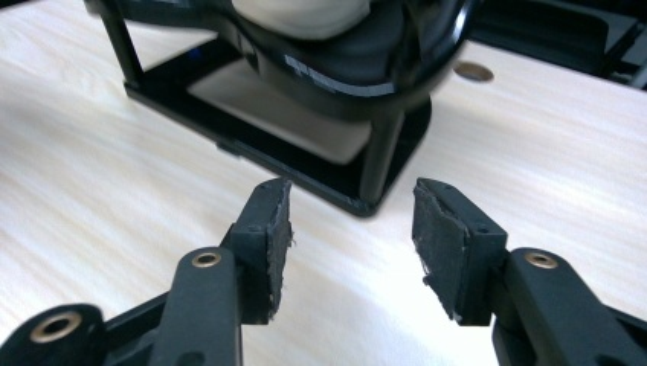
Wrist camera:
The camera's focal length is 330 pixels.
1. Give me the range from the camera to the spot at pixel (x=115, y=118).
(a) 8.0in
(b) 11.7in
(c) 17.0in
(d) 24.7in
b
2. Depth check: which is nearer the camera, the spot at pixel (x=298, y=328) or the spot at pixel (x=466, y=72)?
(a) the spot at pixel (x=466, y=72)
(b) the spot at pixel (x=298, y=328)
b
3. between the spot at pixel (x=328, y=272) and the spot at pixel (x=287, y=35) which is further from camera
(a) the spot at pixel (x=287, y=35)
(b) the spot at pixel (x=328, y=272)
b
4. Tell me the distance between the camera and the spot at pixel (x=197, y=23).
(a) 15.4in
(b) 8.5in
b
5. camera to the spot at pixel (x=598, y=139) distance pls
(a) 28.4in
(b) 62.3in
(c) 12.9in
c
